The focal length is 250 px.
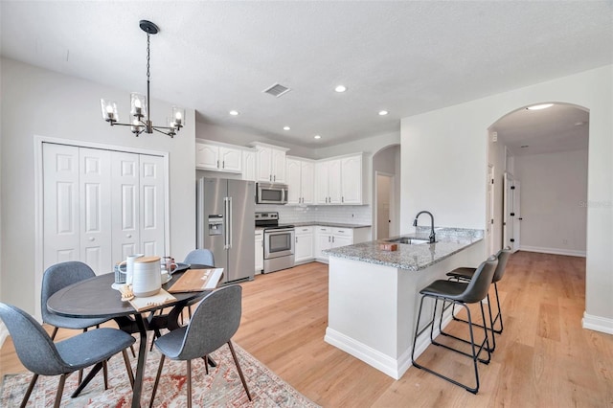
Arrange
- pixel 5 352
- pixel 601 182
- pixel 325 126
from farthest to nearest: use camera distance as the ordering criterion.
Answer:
pixel 325 126, pixel 601 182, pixel 5 352

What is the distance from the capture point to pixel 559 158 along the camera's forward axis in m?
6.38

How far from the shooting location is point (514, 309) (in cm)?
310

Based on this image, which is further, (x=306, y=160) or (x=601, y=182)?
(x=306, y=160)

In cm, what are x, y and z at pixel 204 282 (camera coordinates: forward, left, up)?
(184, 75, -57)

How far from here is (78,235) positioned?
2.86 metres

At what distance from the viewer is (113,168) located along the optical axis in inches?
121

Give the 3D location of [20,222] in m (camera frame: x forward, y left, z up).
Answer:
(2.54, 2.88, -0.19)

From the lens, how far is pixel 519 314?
116 inches

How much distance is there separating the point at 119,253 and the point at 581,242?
9468 millimetres

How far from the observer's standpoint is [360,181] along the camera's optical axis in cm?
527

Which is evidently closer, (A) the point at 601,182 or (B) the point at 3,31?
(B) the point at 3,31

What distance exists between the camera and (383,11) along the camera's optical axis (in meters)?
1.82

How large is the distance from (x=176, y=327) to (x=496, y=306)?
3.66 m

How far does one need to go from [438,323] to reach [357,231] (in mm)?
2759

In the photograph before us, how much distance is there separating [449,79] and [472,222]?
1.83 m

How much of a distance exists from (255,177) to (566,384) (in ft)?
14.9

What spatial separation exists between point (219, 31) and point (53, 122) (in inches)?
86.6

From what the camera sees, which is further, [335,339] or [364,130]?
[364,130]

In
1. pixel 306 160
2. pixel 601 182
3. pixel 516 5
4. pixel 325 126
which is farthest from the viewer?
pixel 306 160

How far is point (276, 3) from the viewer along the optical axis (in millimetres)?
1751

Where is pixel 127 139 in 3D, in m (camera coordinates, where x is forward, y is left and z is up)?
(3.16, 2.24, 0.81)

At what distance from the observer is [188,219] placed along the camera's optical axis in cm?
369
